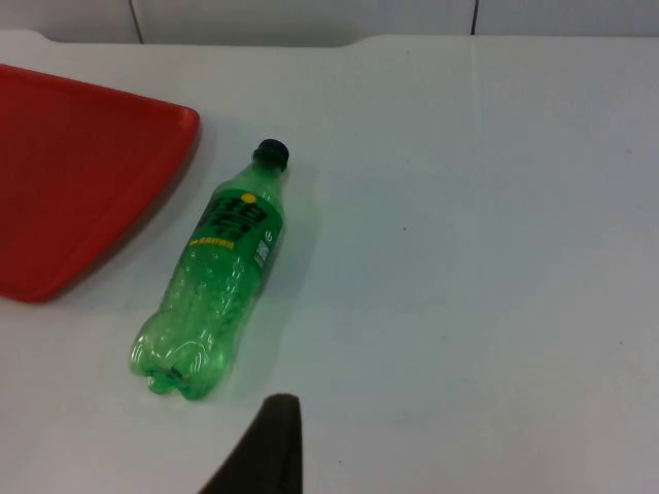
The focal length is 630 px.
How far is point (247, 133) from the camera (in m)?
0.62
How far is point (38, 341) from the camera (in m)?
0.47
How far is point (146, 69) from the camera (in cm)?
70.7
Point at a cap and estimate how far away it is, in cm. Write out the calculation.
Pixel: (271, 151)
Opposite edges: (259, 146), (287, 159)
Size in pixels = √((287 − 259)² + (159 − 146)²) = 31 px
Physical size ≈ 2.7 cm
Distance from the camera = focal length × physical size / size in pixels = 630 × 2.7 / 31 = 54.9 cm
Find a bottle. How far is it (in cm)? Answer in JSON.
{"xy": [186, 345], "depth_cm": 40.6}
